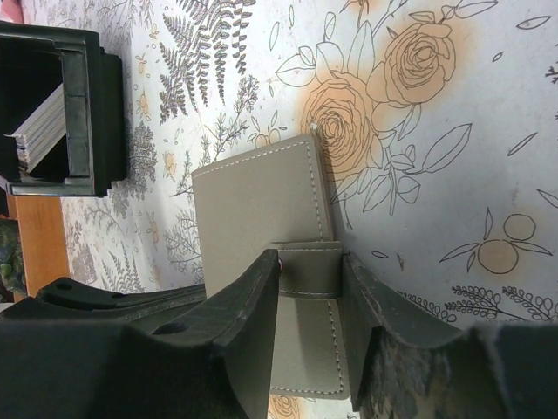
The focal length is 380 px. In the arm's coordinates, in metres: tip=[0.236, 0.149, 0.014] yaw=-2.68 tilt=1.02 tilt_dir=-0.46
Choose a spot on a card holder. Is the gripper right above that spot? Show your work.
Card holder: at (258, 201)
Where the gripper would land: (311, 260)
Offset right in the picture ≈ -0.033 m
Offset up in the picture ≈ 0.021 m
Picture right, in the arm's axes = (cos(yaw), sin(yaw)) = (cos(-2.68), sin(-2.68)) = (-0.895, -0.445)
Picture up, in the arm's axes = (-sin(yaw), cos(yaw)) = (0.445, -0.895)
Move = offset right × picture right + offset up × picture up = -0.033 × (-0.895, -0.445) + 0.021 × (0.445, -0.895) = (0.039, -0.004) m
Target = tip + move = (0.236, 0.149) + (0.039, -0.004) = (0.275, 0.145) m
Length of the move = √(0.039² + (-0.004)²) = 0.039 m
Lined up (within 0.02 m)? 0.039 ≥ 0.02, so no
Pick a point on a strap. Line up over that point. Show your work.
Strap: at (310, 278)
Where the gripper would land: (311, 260)
Offset right in the picture ≈ 0.004 m
Offset up in the picture ≈ -0.006 m
Picture right, in the arm's axes = (cos(yaw), sin(yaw)) = (cos(-2.68), sin(-2.68)) = (-0.895, -0.445)
Picture up, in the arm's axes = (-sin(yaw), cos(yaw)) = (0.445, -0.895)
Move = offset right × picture right + offset up × picture up = 0.004 × (-0.895, -0.445) + (-0.006) × (0.445, -0.895) = (-0.006, 0.004) m
Target = tip + move = (0.236, 0.149) + (-0.006, 0.004) = (0.230, 0.153) m
Length of the move = √((-0.006)² + 0.004²) = 0.007 m
Lined up to begin with (within 0.02 m)? 0.007 < 0.02, so yes
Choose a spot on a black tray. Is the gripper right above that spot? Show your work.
Black tray: at (101, 105)
Where the gripper would land: (311, 260)
Offset right in the picture ≈ -0.215 m
Offset up in the picture ≈ 0.084 m
Picture right, in the arm's axes = (cos(yaw), sin(yaw)) = (cos(-2.68), sin(-2.68)) = (-0.895, -0.445)
Picture up, in the arm's axes = (-sin(yaw), cos(yaw)) = (0.445, -0.895)
Move = offset right × picture right + offset up × picture up = -0.215 × (-0.895, -0.445) + 0.084 × (0.445, -0.895) = (0.230, 0.020) m
Target = tip + move = (0.236, 0.149) + (0.230, 0.020) = (0.466, 0.169) m
Length of the move = √(0.230² + 0.020²) = 0.231 m
Lined up (within 0.02 m)? 0.231 ≥ 0.02, so no
